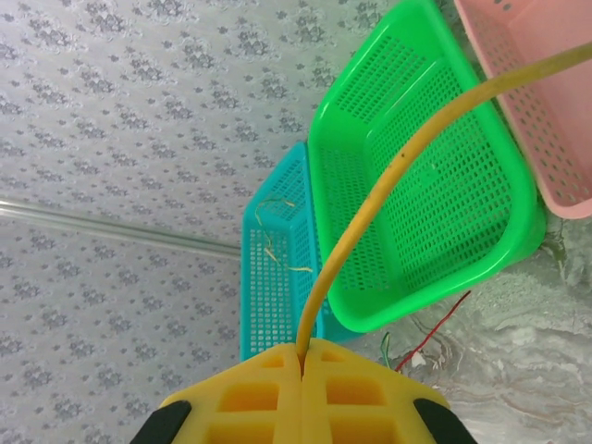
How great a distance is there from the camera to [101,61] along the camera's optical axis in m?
0.546

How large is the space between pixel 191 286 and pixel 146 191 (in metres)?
0.284

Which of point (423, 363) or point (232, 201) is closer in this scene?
point (423, 363)

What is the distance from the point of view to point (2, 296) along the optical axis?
0.742m

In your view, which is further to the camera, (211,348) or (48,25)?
(211,348)

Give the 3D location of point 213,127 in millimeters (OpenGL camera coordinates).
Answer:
(-157, 178, -672)

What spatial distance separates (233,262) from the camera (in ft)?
3.473

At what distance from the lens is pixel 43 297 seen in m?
0.777

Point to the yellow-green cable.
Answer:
(388, 176)

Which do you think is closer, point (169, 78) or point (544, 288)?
point (544, 288)

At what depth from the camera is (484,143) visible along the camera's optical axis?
41.0 centimetres

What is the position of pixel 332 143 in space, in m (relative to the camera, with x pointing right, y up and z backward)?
(0.058, 0.128, -0.590)

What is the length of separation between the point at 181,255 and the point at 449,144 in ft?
2.493

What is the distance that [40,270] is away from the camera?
799 mm

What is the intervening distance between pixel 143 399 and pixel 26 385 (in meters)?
0.220

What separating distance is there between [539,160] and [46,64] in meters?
0.657

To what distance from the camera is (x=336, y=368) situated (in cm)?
7.5

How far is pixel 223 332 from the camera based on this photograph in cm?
94.1
